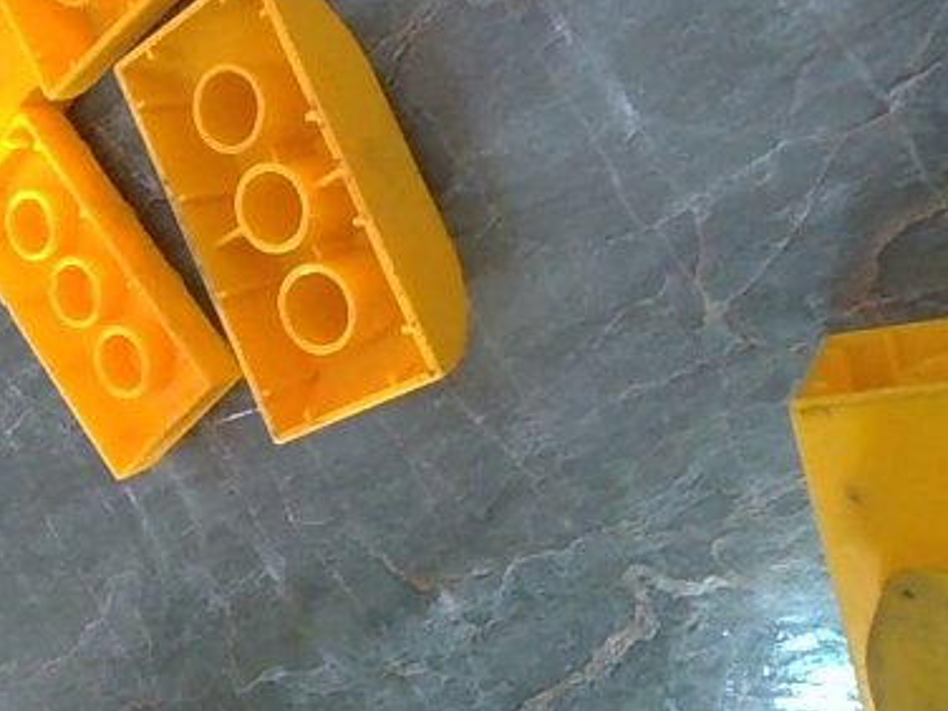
[request] What horizontal-and-vertical displacement aligns the gripper with the yellow plastic brick at (x=308, y=218), in millimeters? Positive means right and down.
[reply] [-9, -15]
[request] Which way to the yellow plastic lego plate at (x=107, y=316) from the tool tip, left or right?
[reply] left
[request] What's the depth of the yellow plastic brick at (x=308, y=218) in this frame, in millimeters?
[reply] 140
[request] What's the along-axis gap between the gripper tips and the yellow plastic lego plate at (x=107, y=316), in millimeters?
[reply] 86
